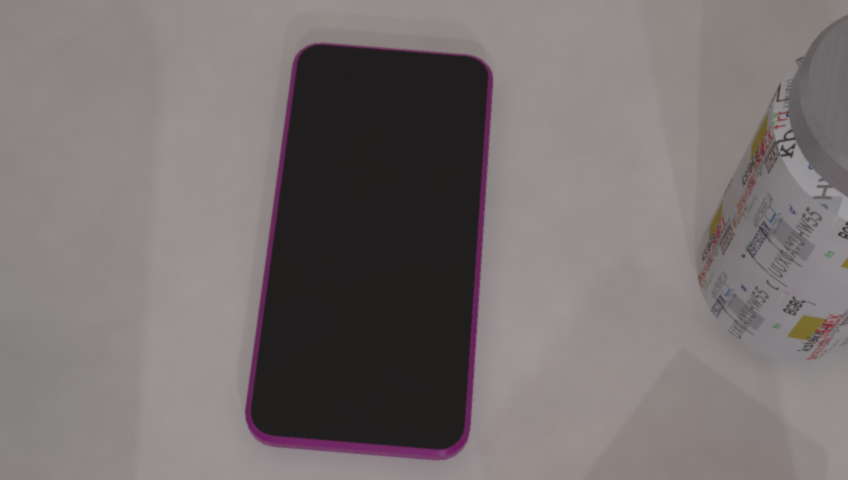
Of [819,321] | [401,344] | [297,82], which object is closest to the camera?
[819,321]

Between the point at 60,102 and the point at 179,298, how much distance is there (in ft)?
0.31

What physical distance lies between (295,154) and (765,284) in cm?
17.7

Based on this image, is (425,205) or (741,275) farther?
(425,205)

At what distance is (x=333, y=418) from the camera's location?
46.7 cm

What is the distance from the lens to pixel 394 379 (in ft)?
1.55

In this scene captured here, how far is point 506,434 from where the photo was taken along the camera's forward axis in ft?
1.56

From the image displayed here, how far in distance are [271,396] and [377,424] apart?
3.8 cm

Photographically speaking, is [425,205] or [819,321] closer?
[819,321]

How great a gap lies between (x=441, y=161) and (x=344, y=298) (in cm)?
6.5

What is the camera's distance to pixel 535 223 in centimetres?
50.9

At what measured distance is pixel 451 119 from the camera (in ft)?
1.70

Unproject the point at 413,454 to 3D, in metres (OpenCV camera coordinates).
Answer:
(-0.004, 0.073, 0.465)

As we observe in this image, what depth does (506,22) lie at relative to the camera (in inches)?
21.47

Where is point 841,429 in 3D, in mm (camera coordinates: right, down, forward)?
(146, 66, 479)

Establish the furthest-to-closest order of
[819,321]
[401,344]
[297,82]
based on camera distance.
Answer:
[297,82] → [401,344] → [819,321]

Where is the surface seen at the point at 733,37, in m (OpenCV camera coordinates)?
(0.123, -0.080, 0.545)

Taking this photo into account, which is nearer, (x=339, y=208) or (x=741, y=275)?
(x=741, y=275)

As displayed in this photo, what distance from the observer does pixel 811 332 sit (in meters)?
0.46

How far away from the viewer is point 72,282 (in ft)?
1.62

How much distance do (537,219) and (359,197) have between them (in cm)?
6.7

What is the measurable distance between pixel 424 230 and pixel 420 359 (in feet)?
0.16

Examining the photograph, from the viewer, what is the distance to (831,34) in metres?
0.39
